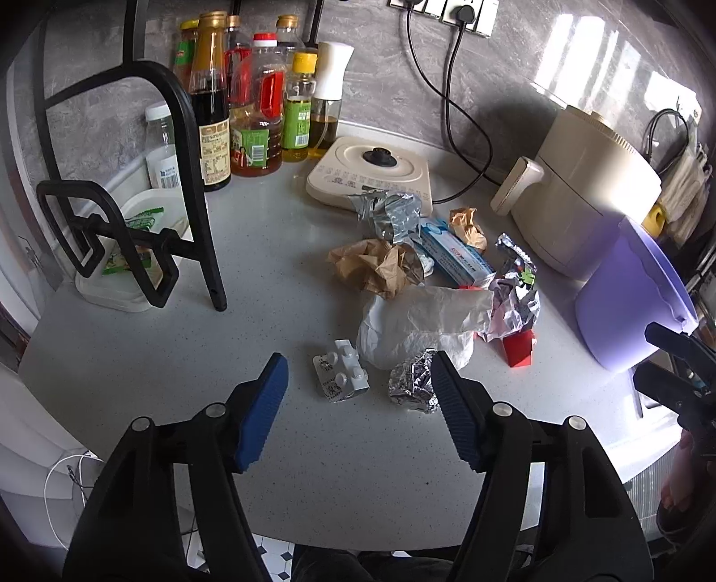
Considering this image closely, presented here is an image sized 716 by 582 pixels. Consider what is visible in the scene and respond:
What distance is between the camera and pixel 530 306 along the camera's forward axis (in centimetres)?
21.9

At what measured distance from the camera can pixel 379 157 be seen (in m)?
0.403

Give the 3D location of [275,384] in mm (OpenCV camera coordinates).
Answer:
(-32, 38, 99)

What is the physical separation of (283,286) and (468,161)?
0.434 meters

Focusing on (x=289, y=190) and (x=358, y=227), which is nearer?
(x=358, y=227)

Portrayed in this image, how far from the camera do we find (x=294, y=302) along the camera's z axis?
24.6 centimetres

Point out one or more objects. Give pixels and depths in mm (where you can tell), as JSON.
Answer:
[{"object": "cream air fryer", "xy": [591, 188]}, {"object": "red folded card", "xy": [520, 349], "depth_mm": 238}, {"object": "crumpled foil ball", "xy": [411, 381], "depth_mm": 181}, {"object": "blue-and-white carton", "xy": [456, 256], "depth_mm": 284}, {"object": "crumpled white paper", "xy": [420, 323], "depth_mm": 219}, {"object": "white pill blister", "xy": [342, 371], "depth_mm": 192}]

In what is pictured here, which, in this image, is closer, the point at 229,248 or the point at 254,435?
the point at 254,435

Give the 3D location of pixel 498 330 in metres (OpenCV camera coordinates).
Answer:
(0.138, 0.042, 0.242)

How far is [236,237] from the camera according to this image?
28.3cm

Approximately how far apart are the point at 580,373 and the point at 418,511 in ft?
0.889

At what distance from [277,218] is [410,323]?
0.665ft

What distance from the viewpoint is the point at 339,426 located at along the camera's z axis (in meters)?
0.185

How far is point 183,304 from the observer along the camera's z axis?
0.218 meters

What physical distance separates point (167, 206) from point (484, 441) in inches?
14.34

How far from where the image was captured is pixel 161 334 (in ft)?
0.639

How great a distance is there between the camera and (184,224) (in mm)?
251

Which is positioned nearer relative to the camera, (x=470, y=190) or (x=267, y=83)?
(x=267, y=83)
